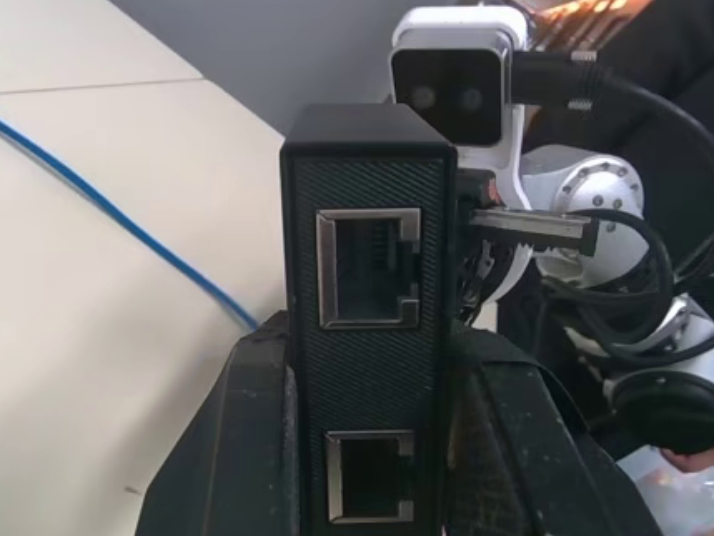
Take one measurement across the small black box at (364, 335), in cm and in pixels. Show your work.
True size ≈ 1.9 cm
Opposite edges: (290, 335), (446, 335)
Size in pixels = 446 - 290 = 156 px
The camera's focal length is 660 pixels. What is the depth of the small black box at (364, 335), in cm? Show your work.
Depth = focal length × true size / size in pixels = 660 × 1.9 / 156 = 8.0 cm
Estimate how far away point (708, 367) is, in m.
0.375
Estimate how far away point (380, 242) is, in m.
0.079
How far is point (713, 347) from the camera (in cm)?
37.2
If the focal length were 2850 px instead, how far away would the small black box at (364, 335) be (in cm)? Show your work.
Depth = focal length × true size / size in pixels = 2850 × 1.9 / 156 = 34.7 cm
